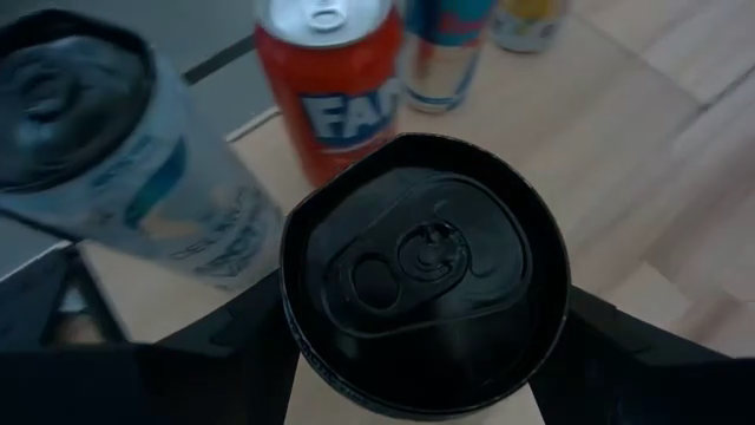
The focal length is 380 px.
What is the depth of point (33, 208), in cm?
8.9
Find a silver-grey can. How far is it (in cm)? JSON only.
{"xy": [112, 155], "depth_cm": 8.8}
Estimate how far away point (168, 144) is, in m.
0.099
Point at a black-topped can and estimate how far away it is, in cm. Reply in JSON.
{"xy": [425, 272], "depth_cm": 7.3}
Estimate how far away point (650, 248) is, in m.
0.285
